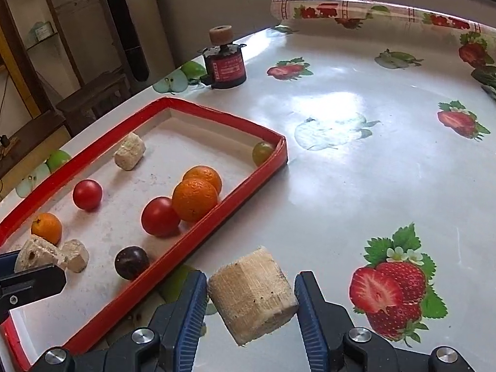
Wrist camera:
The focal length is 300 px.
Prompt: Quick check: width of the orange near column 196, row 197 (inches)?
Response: Looks like 1.4 in.

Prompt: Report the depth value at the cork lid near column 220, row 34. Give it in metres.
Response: I'd say 0.370 m.

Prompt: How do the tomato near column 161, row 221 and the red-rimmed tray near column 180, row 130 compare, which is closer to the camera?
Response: the tomato

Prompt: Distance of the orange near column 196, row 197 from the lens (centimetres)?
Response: 22.1 cm, roughly.

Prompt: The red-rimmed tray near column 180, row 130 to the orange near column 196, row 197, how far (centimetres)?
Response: approx 16.8 cm

